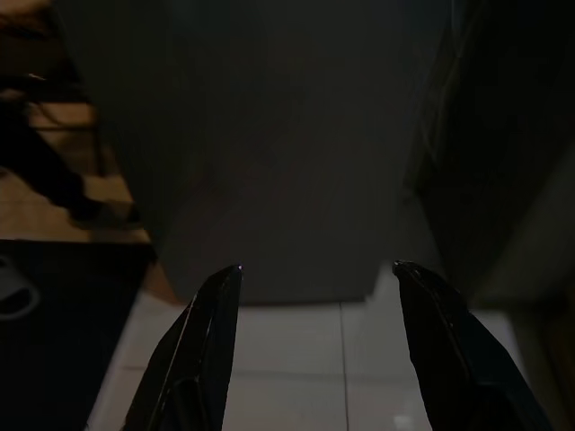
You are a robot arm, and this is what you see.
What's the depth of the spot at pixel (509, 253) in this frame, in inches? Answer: The camera is 29.9 inches from the spot at pixel (509, 253).
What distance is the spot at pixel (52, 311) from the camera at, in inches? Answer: It's 36.3 inches away.
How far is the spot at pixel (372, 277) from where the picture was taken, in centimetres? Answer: Maybe 79.4 centimetres.
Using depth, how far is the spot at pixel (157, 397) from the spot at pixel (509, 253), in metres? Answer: They're about 0.853 metres apart.
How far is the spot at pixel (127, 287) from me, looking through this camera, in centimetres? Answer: Somewhere near 98.1 centimetres.
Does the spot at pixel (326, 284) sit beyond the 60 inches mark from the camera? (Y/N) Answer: N
